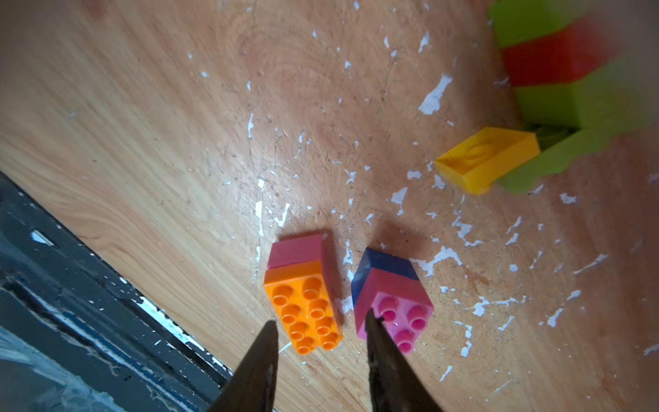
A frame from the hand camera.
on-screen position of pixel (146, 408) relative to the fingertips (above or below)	below
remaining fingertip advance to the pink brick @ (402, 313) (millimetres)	20
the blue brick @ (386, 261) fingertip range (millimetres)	63
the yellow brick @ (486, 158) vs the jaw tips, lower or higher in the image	higher
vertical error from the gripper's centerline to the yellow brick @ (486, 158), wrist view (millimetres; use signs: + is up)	58
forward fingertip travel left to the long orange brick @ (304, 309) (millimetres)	23
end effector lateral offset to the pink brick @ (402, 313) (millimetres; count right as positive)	40
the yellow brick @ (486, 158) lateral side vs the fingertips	right
